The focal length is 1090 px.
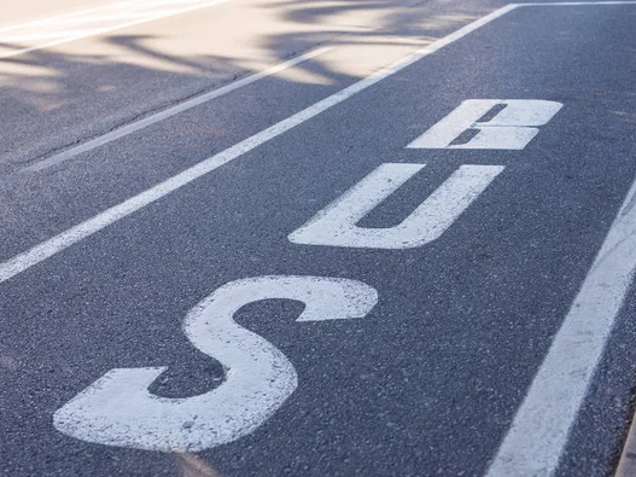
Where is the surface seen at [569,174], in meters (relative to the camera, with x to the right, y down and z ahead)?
(1.47, -0.38, 6.35)

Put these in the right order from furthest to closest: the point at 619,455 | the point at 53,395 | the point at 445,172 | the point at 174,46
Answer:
the point at 174,46 > the point at 445,172 > the point at 53,395 > the point at 619,455

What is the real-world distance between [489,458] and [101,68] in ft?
27.5

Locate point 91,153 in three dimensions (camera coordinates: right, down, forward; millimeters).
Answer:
(-1581, -589, 7591)

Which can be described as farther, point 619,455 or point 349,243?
point 349,243

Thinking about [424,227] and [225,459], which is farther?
[424,227]

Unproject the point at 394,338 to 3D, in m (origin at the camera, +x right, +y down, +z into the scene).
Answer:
(0.30, 0.40, 4.33)

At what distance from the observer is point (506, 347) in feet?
13.8

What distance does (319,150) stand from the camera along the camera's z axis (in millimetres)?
7235

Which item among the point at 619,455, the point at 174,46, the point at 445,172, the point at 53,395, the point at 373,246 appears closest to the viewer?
the point at 619,455

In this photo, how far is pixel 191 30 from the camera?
43.3ft

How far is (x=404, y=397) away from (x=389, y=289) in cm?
103

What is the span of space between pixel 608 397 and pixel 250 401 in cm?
125

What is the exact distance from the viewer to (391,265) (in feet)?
16.7

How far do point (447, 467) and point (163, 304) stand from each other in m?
1.83

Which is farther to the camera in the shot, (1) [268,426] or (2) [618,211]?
(2) [618,211]

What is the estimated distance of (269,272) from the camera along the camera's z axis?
510 centimetres

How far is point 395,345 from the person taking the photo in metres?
4.27

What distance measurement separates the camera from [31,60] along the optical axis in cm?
1165

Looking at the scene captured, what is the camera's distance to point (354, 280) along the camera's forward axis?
494 centimetres

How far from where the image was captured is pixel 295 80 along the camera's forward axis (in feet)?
31.6

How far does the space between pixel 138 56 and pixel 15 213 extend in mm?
5555

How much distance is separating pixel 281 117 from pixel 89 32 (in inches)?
243
